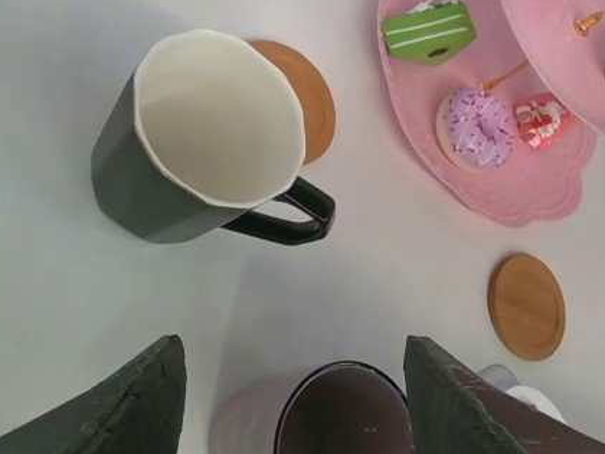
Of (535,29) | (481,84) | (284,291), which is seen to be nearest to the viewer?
(284,291)

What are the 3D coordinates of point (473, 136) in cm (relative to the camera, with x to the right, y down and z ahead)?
(13.1, -6.9, 48.3)

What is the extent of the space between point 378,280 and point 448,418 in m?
0.339

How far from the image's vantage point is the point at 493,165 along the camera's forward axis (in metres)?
0.499

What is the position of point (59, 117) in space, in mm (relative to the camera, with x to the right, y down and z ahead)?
(-137, -61, 353)

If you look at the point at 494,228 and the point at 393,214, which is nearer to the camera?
the point at 393,214

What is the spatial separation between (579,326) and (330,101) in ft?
1.000

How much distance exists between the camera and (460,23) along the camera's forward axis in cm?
48.7

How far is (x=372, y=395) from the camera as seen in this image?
0.322 metres

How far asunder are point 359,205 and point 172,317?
16.5cm

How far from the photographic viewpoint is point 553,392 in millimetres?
509

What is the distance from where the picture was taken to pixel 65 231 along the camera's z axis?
13.26 inches

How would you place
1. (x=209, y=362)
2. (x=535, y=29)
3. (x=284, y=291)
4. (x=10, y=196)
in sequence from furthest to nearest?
(x=535, y=29), (x=284, y=291), (x=209, y=362), (x=10, y=196)

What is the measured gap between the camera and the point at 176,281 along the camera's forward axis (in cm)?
36.3

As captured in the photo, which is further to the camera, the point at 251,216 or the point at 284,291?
the point at 284,291

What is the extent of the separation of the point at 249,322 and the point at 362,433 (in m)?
0.096

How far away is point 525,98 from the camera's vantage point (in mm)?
575

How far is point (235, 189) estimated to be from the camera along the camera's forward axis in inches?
12.68

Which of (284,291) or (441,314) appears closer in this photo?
(284,291)

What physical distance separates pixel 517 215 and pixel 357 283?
17.5cm

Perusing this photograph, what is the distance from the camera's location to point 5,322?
30.9 cm

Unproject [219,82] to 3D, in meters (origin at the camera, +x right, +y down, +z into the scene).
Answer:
(-0.041, -0.071, 0.313)

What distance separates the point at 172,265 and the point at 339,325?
0.399 ft
